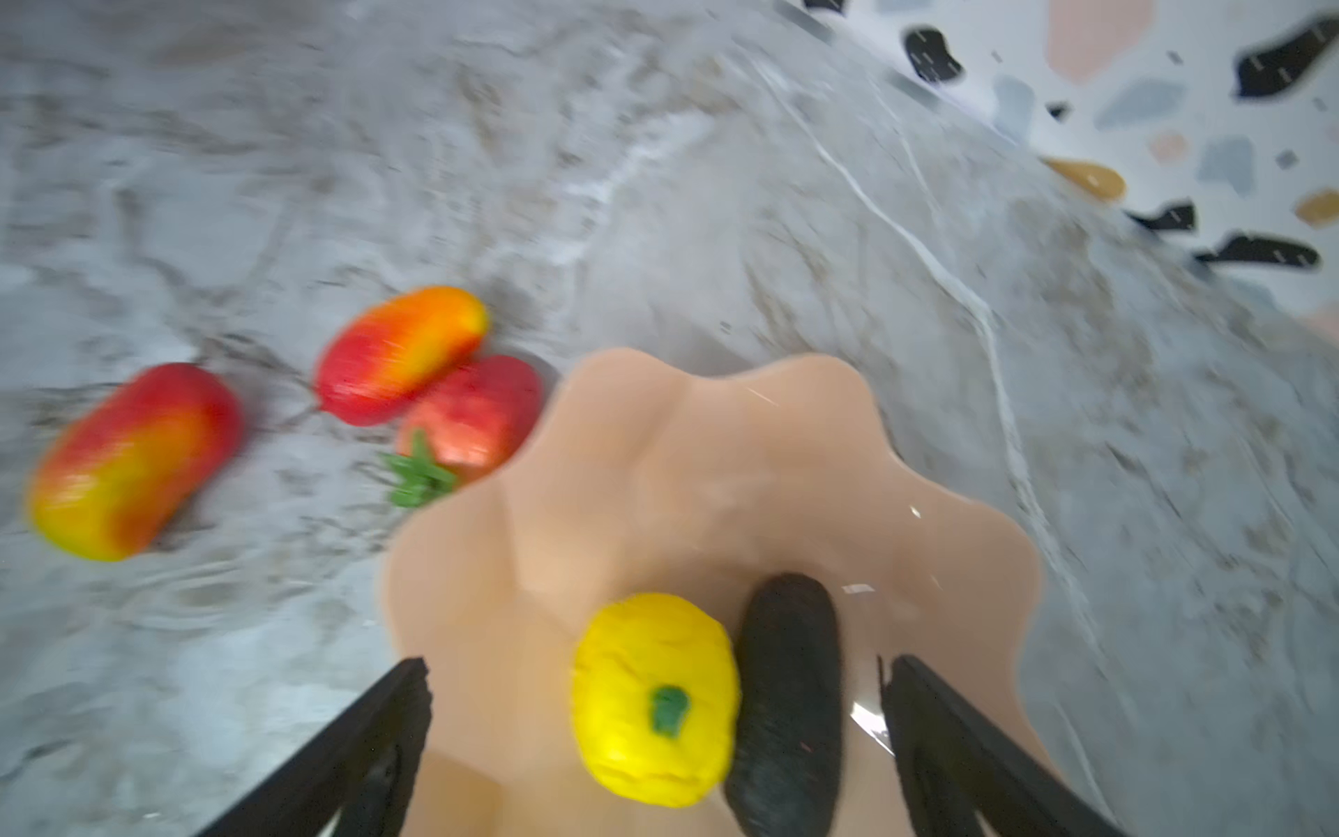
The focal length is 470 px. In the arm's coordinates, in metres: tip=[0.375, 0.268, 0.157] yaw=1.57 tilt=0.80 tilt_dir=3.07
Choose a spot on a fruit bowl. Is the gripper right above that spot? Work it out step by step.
Fruit bowl: at (676, 483)
Going straight down, the gripper lands at: (646, 645)
Gap right in the picture ≈ 0.014 m
Gap up in the picture ≈ 0.062 m
Picture right, in the arm's axes = (cos(yaw), sin(yaw)) = (cos(1.57), sin(1.57)) = (0.001, 1.000)
Picture up, in the arm's axes = (-sin(yaw), cos(yaw)) = (-1.000, 0.001)
Move = gap right × picture right + gap up × picture up = 0.014 × (0.001, 1.000) + 0.062 × (-1.000, 0.001) = (-0.062, 0.014) m
Target = tip + move = (0.375, 0.268) + (-0.062, 0.014) = (0.313, 0.282) m
Distance to move = √((-0.062)² + 0.014²) = 0.064 m
Lined up (within 0.02 m)? 0.064 ≥ 0.02, so no
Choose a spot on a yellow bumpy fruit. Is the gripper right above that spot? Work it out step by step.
Yellow bumpy fruit: at (653, 669)
Going straight down, the gripper lands at: (646, 645)
Gap right in the picture ≈ 0.002 m
Gap up in the picture ≈ -0.007 m
Picture right, in the arm's axes = (cos(yaw), sin(yaw)) = (cos(1.57), sin(1.57)) = (0.001, 1.000)
Picture up, in the arm's axes = (-sin(yaw), cos(yaw)) = (-1.000, 0.001)
Move = gap right × picture right + gap up × picture up = 0.002 × (0.001, 1.000) + (-0.007) × (-1.000, 0.001) = (0.007, 0.002) m
Target = tip + move = (0.375, 0.268) + (0.007, 0.002) = (0.382, 0.270) m
Distance to move = √(0.007² + 0.002²) = 0.007 m
Lined up (within 0.02 m)? 0.007 < 0.02, so yes
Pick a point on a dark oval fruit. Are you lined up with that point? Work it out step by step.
Dark oval fruit: at (783, 782)
Going straight down, the gripper lands at: (646, 645)
Gap right in the picture ≈ 0.050 m
Gap up in the picture ≈ -0.043 m
Picture right, in the arm's axes = (cos(yaw), sin(yaw)) = (cos(1.57), sin(1.57)) = (0.001, 1.000)
Picture up, in the arm's axes = (-sin(yaw), cos(yaw)) = (-1.000, 0.001)
Move = gap right × picture right + gap up × picture up = 0.050 × (0.001, 1.000) + (-0.043) × (-1.000, 0.001) = (0.043, 0.050) m
Target = tip + move = (0.375, 0.268) + (0.043, 0.050) = (0.418, 0.318) m
Distance to move = √(0.043² + 0.050²) = 0.066 m
Lined up (within 0.02 m)? 0.066 ≥ 0.02, so no
